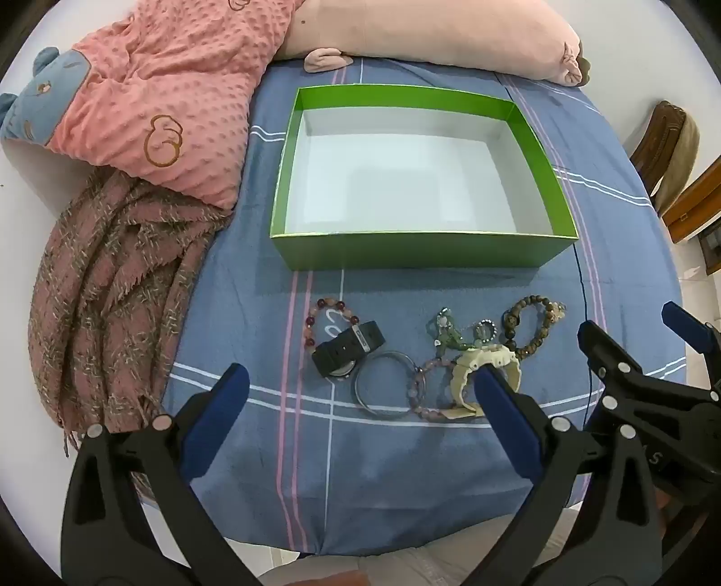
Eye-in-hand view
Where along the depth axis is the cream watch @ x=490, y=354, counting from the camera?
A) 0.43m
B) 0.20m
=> B) 0.20m
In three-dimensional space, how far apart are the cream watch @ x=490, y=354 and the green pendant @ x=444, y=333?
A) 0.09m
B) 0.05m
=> B) 0.05m
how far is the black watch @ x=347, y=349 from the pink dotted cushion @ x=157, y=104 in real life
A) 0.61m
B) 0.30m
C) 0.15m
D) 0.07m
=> B) 0.30m
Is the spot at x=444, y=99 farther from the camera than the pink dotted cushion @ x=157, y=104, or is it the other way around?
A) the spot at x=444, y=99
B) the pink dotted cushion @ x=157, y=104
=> A) the spot at x=444, y=99
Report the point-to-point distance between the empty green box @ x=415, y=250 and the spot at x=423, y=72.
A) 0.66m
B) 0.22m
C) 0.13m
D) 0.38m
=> D) 0.38m
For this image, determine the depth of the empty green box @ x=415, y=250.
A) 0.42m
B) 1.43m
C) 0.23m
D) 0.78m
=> C) 0.23m
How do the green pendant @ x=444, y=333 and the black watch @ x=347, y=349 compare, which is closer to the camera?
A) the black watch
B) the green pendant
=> A) the black watch
